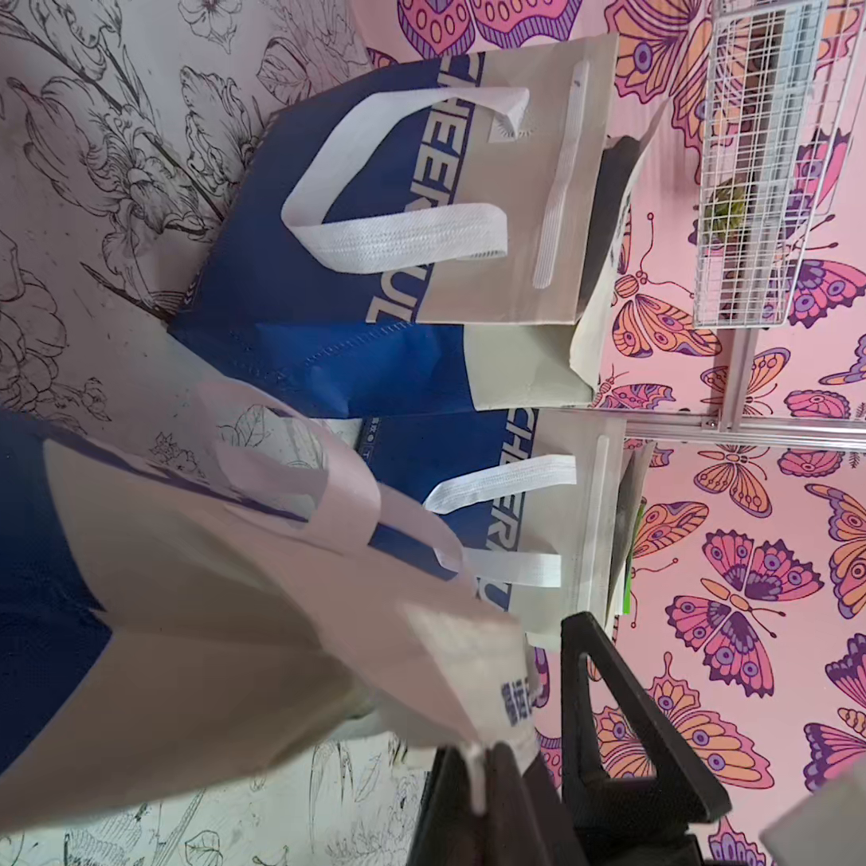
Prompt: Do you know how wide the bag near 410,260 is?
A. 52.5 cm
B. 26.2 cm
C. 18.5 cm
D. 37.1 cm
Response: B

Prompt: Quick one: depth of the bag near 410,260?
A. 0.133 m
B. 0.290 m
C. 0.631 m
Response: B

